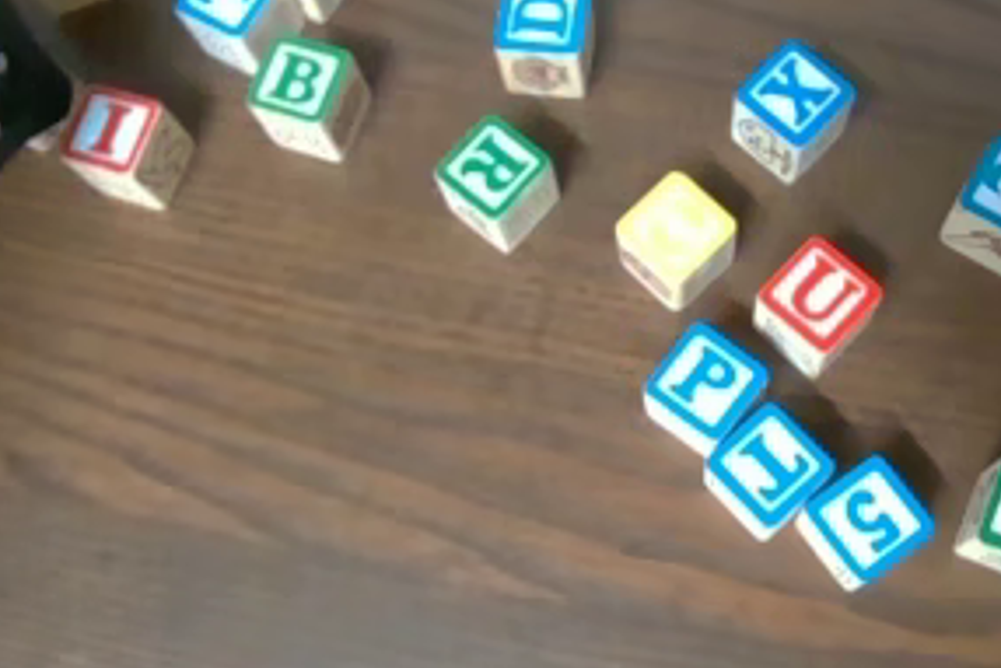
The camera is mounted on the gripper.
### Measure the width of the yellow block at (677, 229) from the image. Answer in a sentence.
In reality, the yellow block at (677, 229) is 33 mm wide.

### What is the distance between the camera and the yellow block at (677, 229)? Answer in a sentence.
From the lens, the yellow block at (677, 229) is about 376 mm away.

